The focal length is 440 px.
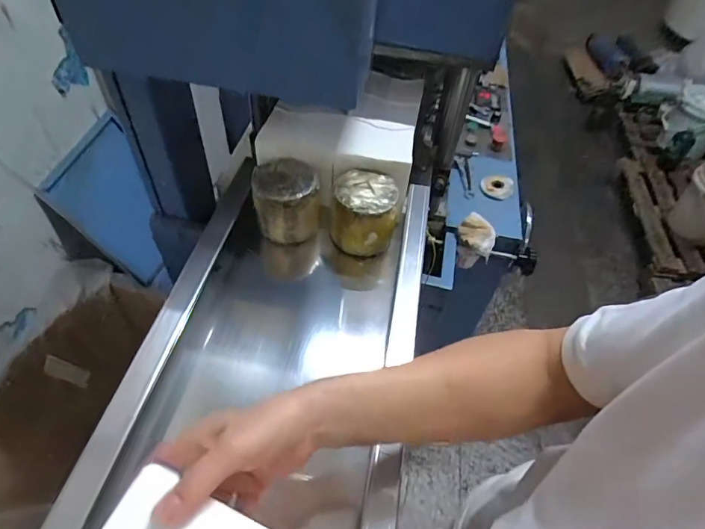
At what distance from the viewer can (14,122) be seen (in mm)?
1095

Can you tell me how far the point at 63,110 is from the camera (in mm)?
1280

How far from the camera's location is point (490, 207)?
3.417ft

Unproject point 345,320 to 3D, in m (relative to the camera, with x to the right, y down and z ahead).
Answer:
(-0.013, 0.101, 0.787)

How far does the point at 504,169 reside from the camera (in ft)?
3.650

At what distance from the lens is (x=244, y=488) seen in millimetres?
350

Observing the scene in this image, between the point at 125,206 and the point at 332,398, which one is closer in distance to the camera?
the point at 332,398

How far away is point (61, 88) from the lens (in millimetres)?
1266

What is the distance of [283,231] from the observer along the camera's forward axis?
664 millimetres

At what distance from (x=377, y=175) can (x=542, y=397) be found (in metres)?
0.394

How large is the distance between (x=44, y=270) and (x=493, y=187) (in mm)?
1256

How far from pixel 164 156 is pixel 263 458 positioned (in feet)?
2.114

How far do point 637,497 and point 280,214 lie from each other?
1.671 ft

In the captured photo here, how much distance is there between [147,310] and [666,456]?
802mm

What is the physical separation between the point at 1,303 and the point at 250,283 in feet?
2.855

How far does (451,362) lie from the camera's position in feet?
1.268

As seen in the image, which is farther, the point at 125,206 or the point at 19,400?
the point at 125,206

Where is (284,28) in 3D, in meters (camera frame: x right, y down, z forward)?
(-0.098, -0.341, 0.638)

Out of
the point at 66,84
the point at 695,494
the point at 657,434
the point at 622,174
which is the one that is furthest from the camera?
the point at 622,174

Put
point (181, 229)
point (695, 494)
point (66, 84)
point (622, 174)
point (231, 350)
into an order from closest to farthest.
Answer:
point (695, 494)
point (231, 350)
point (181, 229)
point (66, 84)
point (622, 174)

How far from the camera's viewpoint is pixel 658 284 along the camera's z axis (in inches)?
72.06

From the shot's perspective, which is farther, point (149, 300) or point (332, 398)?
point (149, 300)

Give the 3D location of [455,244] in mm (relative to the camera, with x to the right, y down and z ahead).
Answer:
(214, -41, 914)
